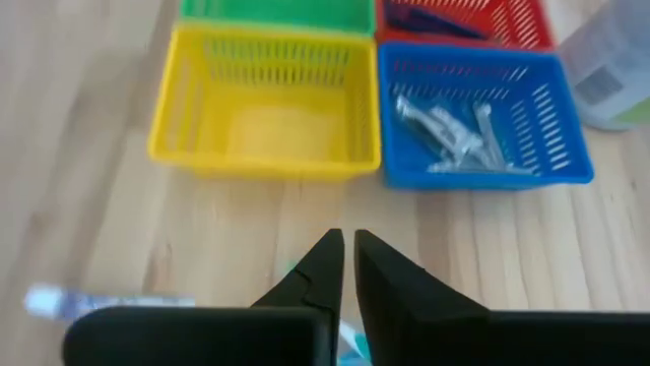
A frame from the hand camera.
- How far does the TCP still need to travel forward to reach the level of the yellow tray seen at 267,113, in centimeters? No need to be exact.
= 20
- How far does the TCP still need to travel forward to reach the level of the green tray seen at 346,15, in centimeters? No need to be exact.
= 28
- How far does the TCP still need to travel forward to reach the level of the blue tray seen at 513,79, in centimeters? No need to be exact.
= 21
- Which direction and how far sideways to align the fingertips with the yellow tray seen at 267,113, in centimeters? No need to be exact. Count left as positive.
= 6
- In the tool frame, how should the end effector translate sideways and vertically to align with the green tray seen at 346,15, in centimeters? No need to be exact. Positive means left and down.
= (-1, -10)
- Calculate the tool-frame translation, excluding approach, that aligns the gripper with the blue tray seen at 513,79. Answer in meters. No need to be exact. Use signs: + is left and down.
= (-0.16, -0.04)
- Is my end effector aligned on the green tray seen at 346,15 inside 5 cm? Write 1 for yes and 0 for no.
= 0
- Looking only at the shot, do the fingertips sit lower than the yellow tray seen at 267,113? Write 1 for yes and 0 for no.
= 1
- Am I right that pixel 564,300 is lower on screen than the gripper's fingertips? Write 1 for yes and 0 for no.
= 1
